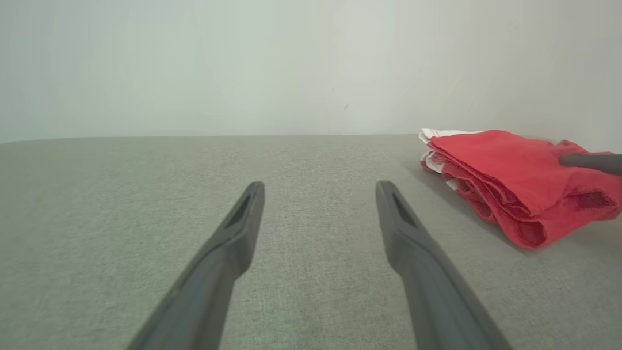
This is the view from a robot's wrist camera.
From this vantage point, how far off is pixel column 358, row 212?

27.2 centimetres

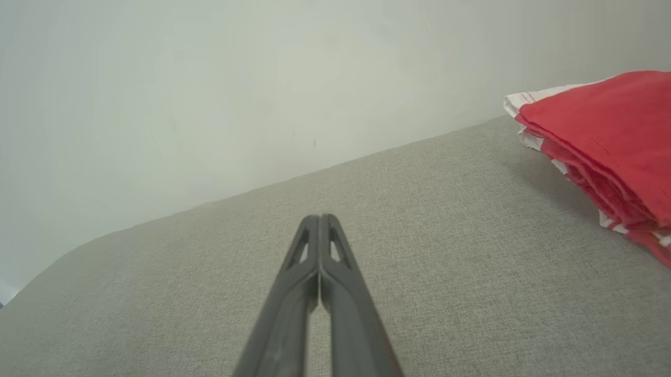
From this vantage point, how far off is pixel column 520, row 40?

52.4 centimetres

